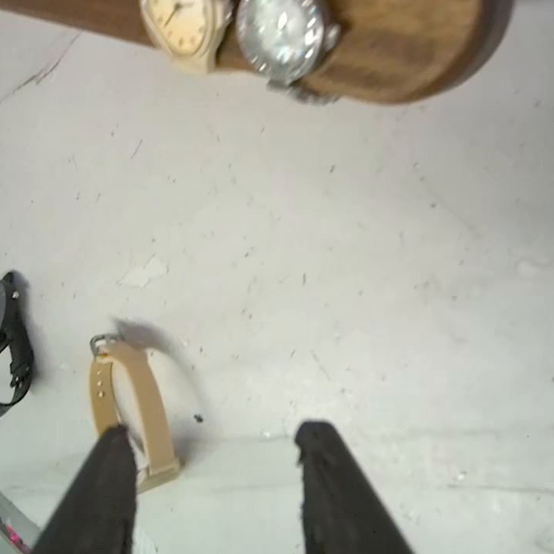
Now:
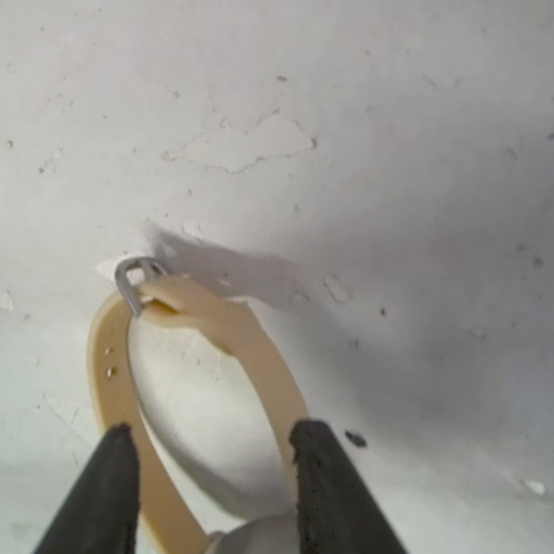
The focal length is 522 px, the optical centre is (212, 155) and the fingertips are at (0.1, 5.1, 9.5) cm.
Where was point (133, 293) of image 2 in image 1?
[95, 349]
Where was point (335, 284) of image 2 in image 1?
[182, 338]
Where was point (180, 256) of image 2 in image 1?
[126, 331]
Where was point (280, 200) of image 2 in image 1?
[158, 298]
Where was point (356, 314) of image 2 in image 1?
[192, 352]
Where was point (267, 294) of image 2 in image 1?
[159, 346]
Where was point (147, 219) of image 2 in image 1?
[113, 315]
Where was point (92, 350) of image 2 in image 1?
[89, 385]
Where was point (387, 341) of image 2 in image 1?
[204, 364]
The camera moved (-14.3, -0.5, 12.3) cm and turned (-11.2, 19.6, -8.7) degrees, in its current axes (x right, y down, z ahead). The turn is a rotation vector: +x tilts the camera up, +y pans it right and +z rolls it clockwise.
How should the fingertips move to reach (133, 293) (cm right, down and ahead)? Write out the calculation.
Same point in image 1: (95, 349)
Lens distortion: small
Without the rotation = (95, 349) rotated by (11.2, -19.6, 8.7) degrees = (-129, 224)
Parallax in x = -129 − 133 = -262 px
Pixels from centre = -129 − 212 = -341 px
Depth = (focal length × move right − pixels from centre × move ahead) / parallax = (522 × (-14.3) − (-341) × 12.3) / (-262) = (-7464.6 − (-4194.3)) / (-262) = -3270.3 / (-262) = 12.5 cm
Right of the camera ≈ -1.9 cm
Down from the camera ≈ 3.1 cm
From the fingertips = (right, down, depth) − fingertips = (-1.9, 3.1, 12.5) − (0.1, 5.1, 9.5) = (-2.0, -2.0, 3.0) cm
Would closing now pinch that exact spot? no
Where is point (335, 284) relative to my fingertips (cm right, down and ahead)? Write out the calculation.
Same point in image 1: (182, 338)
Lens distortion: small
Without the rotation = (182, 338) rotated by (11.2, -19.6, 8.7) degrees = (-24, 219)
Parallax in x = -24 − 335 = -359 px
Pixels from centre = -24 − 212 = -236 px
Depth = (focal length × move right − pixels from centre × move ahead) / parallax = (522 × (-14.3) − (-236) × 12.3) / (-359) = (-7464.6 − (-2902.8)) / (-359) = -4561.8 / (-359) = 12.7 cm
Right of the camera ≈ 3.0 cm
Down from the camera ≈ 2.9 cm
From the fingertips = (right, down, depth) − fingertips = (3.0, 2.9, 12.7) − (0.1, 5.1, 9.5) = (2.9, -2.2, 3.2) cm
Would closing now pinch that exact spot? no
